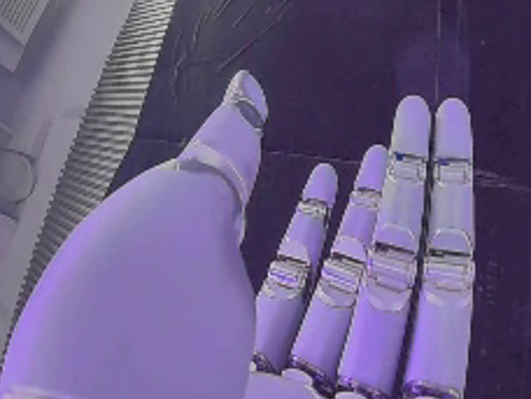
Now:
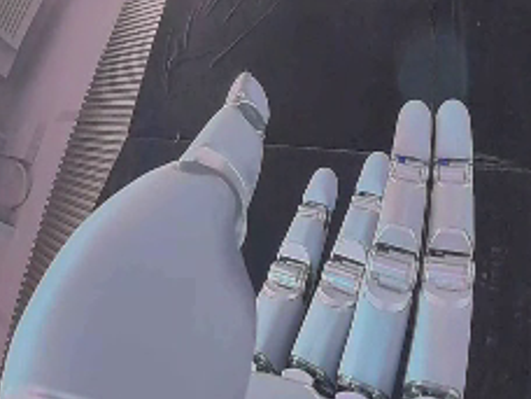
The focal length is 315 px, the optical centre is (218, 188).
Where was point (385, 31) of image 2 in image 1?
[391, 45]
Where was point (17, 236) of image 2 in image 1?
[21, 230]
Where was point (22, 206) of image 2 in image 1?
[26, 200]
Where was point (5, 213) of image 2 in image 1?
[10, 207]
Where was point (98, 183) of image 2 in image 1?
[103, 181]
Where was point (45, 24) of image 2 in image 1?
[53, 21]
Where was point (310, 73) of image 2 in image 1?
[317, 83]
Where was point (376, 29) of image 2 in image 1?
[382, 43]
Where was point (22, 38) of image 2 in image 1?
[29, 34]
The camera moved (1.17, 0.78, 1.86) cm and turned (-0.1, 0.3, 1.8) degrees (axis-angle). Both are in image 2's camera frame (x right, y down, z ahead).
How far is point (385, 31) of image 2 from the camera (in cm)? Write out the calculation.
Same point in image 1: (391, 45)
Lens distortion: too large to triangulate
Depth by eye ≈ 74.8 cm
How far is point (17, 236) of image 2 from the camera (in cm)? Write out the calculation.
Same point in image 1: (21, 230)
Lens distortion: too large to triangulate
Depth by eye ≈ 166.9 cm
